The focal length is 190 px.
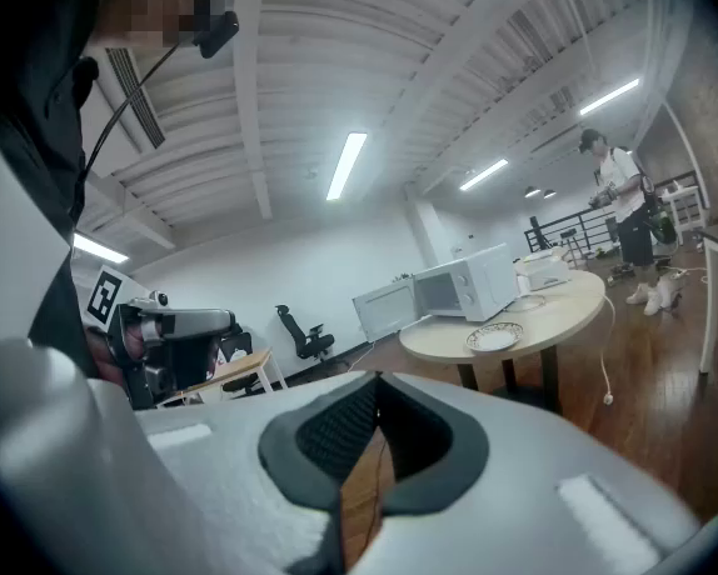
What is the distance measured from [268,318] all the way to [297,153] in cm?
247.5

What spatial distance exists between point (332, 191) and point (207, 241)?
2.31 metres

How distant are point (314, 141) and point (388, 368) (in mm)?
3010

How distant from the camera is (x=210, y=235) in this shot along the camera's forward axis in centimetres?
276.8

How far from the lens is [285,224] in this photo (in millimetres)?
3187

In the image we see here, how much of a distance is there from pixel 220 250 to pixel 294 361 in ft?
7.29

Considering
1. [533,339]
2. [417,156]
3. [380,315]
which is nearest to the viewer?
[533,339]

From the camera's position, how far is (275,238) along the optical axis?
312.2 cm

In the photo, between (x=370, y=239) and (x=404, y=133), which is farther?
(x=370, y=239)

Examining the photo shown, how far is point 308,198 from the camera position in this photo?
3.33 m

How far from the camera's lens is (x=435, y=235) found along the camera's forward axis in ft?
12.72

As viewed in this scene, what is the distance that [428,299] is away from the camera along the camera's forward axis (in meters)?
1.02

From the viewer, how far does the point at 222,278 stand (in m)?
2.80

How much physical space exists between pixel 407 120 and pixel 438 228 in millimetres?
2631

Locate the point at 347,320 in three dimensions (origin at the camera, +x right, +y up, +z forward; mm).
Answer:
(-213, -587, 3339)

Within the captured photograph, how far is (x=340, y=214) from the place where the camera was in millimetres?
3516

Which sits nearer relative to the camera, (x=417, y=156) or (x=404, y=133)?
(x=404, y=133)

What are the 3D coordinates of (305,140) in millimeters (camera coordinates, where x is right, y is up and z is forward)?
(-692, 1797, 1962)

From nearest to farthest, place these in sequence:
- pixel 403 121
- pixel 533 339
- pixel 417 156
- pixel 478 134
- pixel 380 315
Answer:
pixel 533 339, pixel 380 315, pixel 403 121, pixel 478 134, pixel 417 156

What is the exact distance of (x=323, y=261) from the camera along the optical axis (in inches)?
131.13

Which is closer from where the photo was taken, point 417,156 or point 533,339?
point 533,339

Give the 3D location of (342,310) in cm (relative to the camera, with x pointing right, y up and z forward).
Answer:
(-29.9, -40.8, 333.3)

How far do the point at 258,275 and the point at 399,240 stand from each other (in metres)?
2.77
